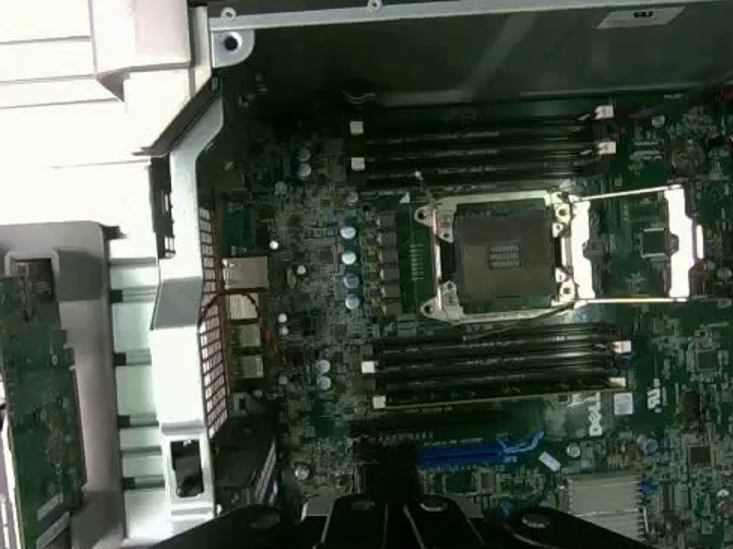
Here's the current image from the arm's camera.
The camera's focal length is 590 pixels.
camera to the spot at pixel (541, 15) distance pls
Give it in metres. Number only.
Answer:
0.235
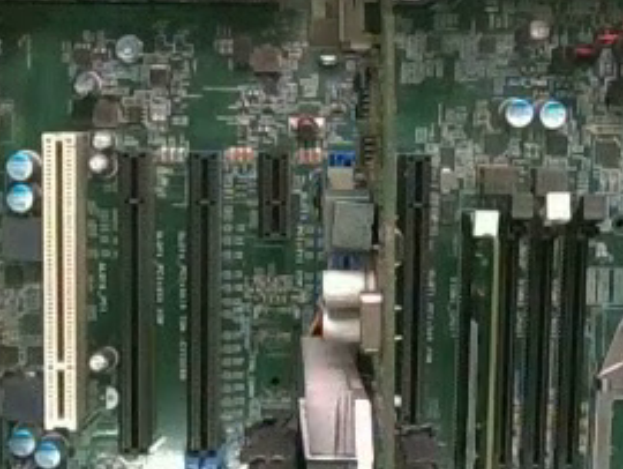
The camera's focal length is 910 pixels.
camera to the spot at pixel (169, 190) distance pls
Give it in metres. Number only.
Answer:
0.268
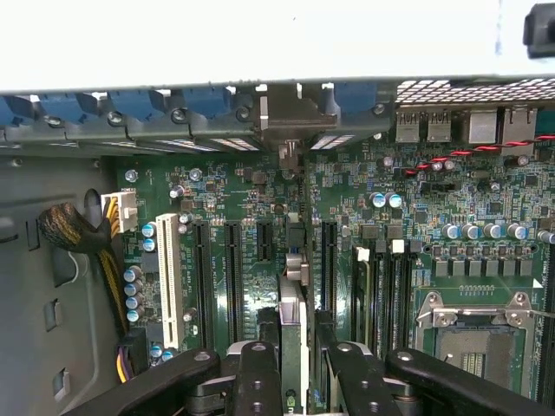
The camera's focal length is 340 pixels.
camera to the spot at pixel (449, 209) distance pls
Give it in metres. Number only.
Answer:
0.212
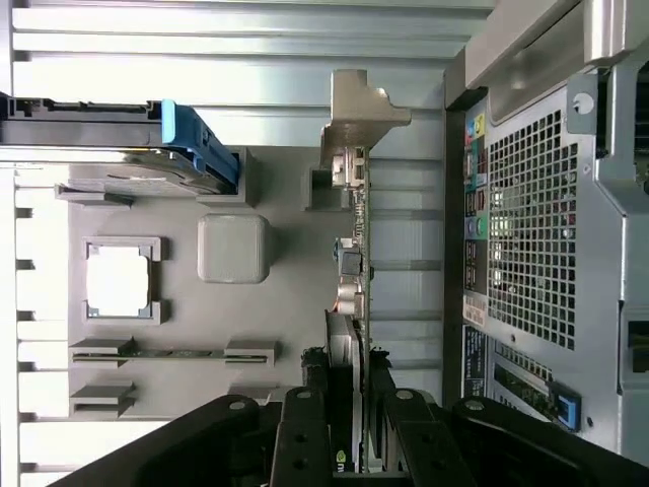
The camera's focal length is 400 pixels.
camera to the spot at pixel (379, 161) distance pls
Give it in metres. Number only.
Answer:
0.309
